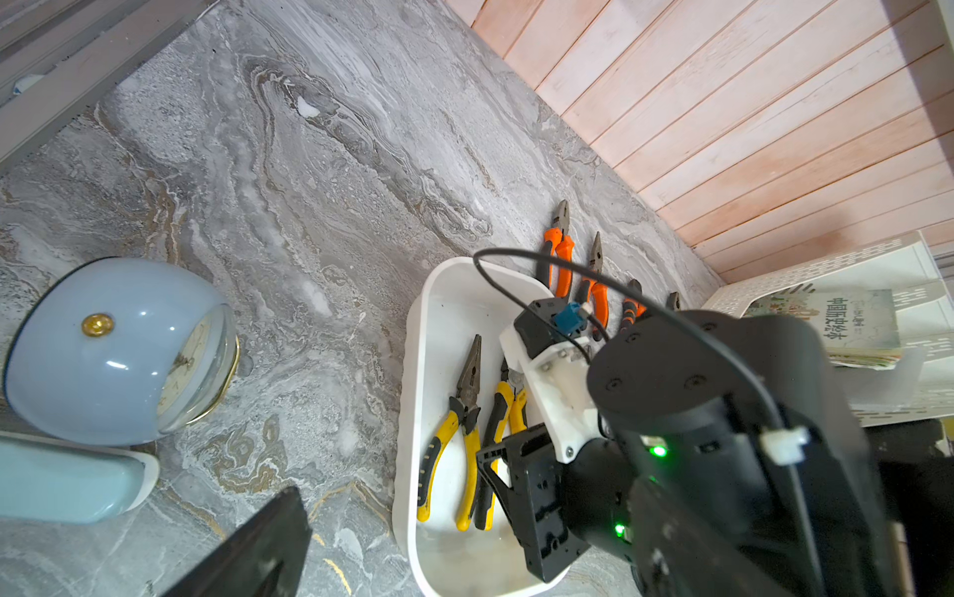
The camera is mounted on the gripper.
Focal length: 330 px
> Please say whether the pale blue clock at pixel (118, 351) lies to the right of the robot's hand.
no
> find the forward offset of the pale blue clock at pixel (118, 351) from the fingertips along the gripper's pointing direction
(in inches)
About 2.2in.
